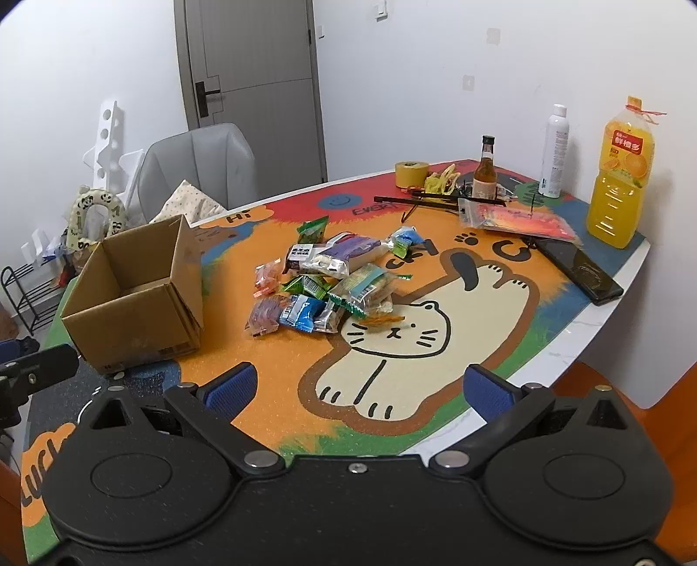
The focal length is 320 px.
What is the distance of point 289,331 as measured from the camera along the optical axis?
0.367 metres

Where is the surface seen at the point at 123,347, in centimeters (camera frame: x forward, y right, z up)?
(29.2, -26.3, -6.8)

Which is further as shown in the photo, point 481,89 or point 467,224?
point 481,89

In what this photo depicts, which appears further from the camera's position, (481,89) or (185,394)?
(481,89)

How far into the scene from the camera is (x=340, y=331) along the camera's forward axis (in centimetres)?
36.3

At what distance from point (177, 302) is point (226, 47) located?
1970 millimetres

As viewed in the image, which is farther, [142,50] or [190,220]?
[142,50]

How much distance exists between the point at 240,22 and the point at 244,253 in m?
1.864

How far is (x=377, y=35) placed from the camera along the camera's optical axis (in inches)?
45.53

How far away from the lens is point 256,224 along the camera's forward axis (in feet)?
2.016

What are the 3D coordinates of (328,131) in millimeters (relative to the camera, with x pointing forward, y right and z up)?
(1973, -193, 1026)

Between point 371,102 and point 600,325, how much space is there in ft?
4.826

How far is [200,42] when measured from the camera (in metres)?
1.359

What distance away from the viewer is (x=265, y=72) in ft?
5.475

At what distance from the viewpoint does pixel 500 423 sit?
0.068 meters

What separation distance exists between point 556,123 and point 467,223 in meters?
0.386

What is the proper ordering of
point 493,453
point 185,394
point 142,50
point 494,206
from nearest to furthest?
point 493,453, point 185,394, point 494,206, point 142,50

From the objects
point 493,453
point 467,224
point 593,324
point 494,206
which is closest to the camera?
point 493,453

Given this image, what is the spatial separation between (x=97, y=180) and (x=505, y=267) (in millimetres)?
2056

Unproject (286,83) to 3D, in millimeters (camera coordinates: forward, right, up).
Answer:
(1774, -457, 1319)

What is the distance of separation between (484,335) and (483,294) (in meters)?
0.075

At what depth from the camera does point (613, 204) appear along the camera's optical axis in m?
0.453

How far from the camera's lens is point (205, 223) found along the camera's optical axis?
0.648 m
